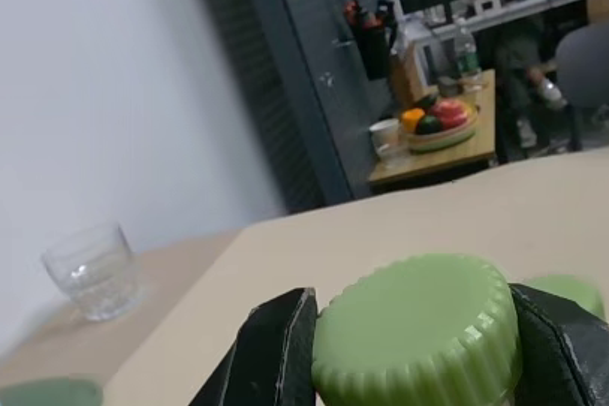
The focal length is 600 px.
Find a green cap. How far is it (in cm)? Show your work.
Location: (418, 361)
Edge pixels: (315, 380), (516, 323)
Size in the image = sqrt((516 - 315)^2 + (380 - 323)^2) = 209 px
Physical size ≈ 2.9 cm
Depth = focal length * physical size / size in the image = 600 * 2.9 / 209 = 8.3 cm
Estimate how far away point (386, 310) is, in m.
0.089
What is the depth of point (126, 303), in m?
0.626
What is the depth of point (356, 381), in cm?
7.8
